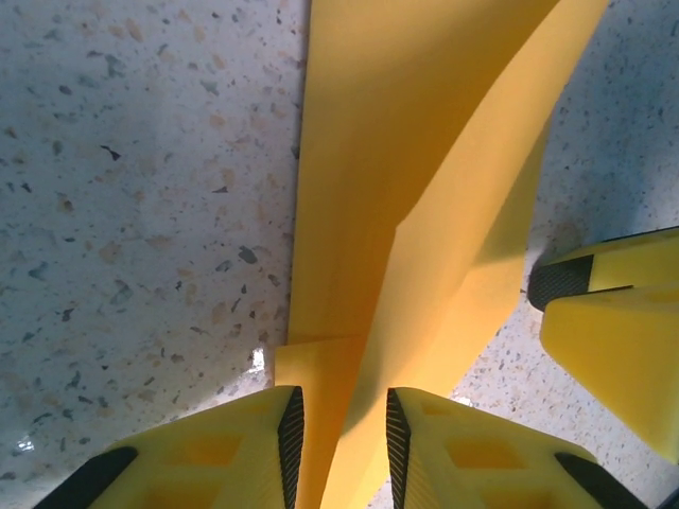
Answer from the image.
- measured fingertip distance to the paper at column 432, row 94 (cm): 7.8
